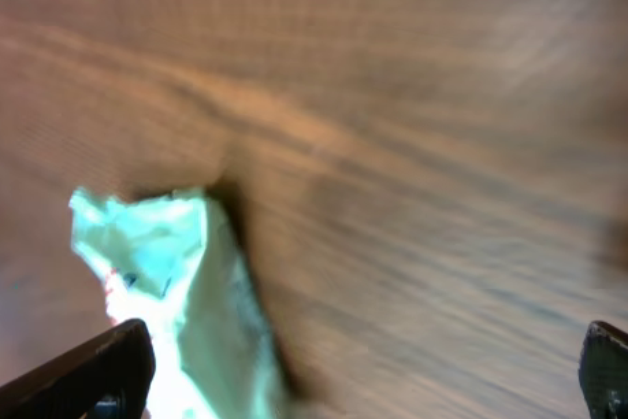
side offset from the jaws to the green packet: 7 centimeters to the left
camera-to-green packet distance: 16 centimeters
